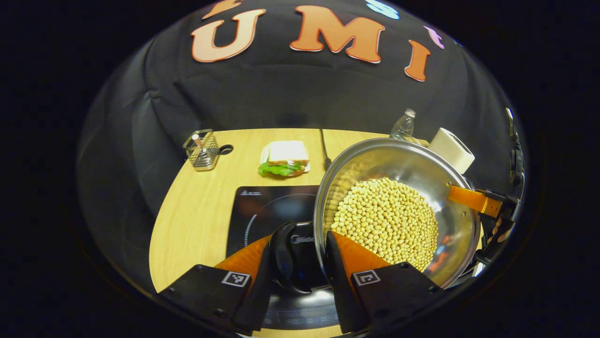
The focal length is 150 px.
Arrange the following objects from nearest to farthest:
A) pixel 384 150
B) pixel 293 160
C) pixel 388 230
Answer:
pixel 388 230 < pixel 384 150 < pixel 293 160

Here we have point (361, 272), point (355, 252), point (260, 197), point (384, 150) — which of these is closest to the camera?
point (361, 272)

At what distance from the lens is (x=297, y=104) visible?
54.5 centimetres

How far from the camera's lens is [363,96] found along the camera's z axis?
1.613 feet

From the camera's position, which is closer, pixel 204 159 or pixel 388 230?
pixel 388 230

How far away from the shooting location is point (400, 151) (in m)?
0.201

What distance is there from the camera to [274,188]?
0.985 ft

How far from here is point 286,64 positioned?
1.313 ft

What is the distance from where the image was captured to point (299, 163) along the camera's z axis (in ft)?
1.251

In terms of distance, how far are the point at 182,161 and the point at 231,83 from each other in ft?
1.756

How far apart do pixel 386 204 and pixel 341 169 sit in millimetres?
99

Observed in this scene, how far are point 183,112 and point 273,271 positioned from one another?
80.2 centimetres

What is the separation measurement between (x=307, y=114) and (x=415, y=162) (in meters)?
0.485

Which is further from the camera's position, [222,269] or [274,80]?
[274,80]

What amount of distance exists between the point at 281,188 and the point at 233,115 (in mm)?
493

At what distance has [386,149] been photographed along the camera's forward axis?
19.9 centimetres

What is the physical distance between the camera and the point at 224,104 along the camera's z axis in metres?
0.529

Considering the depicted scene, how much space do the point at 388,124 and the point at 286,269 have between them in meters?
0.738

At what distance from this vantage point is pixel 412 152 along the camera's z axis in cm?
19.7

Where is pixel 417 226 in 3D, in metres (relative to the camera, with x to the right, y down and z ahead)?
(0.177, 0.094, 0.159)

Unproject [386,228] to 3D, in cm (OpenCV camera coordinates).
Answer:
(11.5, 8.7, 16.3)

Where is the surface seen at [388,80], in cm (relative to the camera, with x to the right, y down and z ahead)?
(35.1, -40.2, 41.1)
